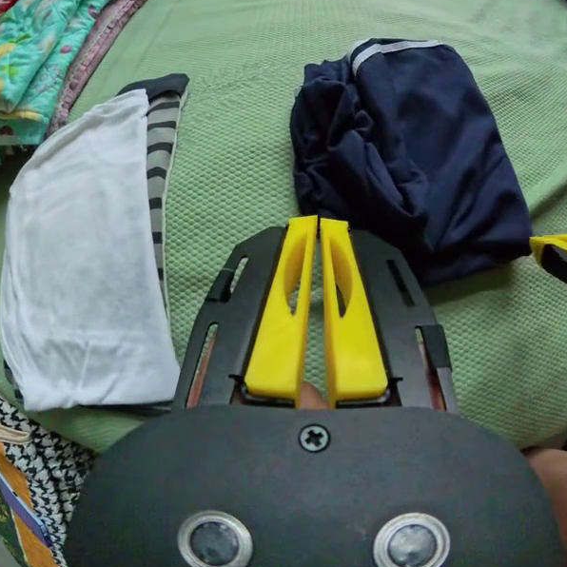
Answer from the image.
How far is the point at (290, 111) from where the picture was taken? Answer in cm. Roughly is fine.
30

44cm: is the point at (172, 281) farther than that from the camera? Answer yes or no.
no

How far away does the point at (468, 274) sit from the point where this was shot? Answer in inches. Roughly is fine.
10

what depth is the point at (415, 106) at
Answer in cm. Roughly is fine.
25

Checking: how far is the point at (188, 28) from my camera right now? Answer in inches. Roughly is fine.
15

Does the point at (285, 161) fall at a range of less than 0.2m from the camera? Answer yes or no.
no

